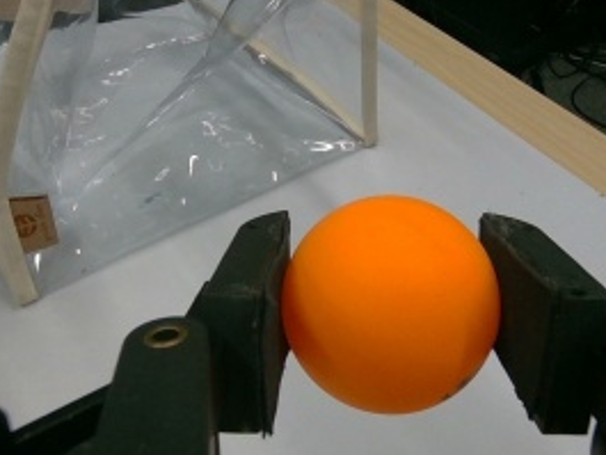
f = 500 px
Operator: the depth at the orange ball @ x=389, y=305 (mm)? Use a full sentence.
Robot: The orange ball @ x=389, y=305 sits 78 millimeters from the camera.
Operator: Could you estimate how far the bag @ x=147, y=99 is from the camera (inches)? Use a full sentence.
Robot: From the viewpoint of this photo, the bag @ x=147, y=99 is 15.8 inches away.
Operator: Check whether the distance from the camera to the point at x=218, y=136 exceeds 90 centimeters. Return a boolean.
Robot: False
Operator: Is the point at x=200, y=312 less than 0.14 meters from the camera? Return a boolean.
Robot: True
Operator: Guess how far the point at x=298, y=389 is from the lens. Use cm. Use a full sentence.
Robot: The range from the camera to the point at x=298, y=389 is 24.9 centimeters.
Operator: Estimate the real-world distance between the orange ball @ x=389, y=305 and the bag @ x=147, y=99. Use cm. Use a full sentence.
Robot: As the crow flies, the orange ball @ x=389, y=305 to the bag @ x=147, y=99 is 36.8 centimeters.
